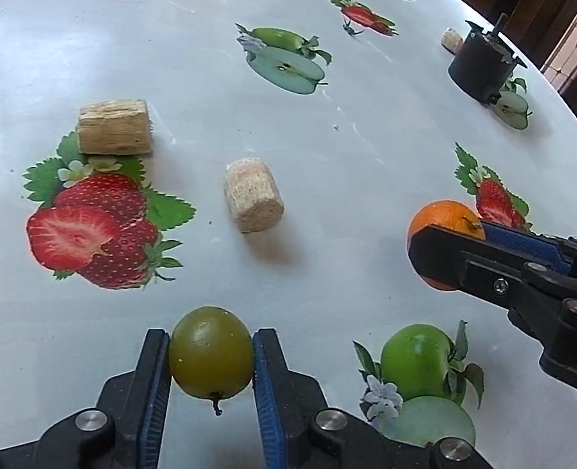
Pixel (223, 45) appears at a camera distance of 27.5 cm.
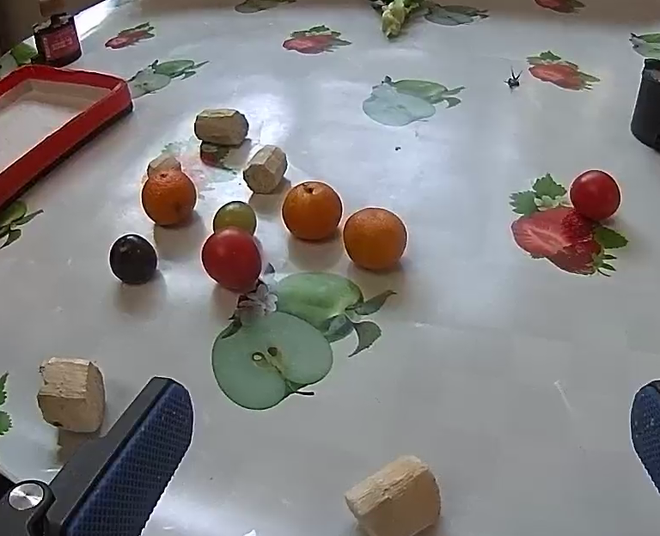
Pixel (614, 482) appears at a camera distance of 18.8 cm.
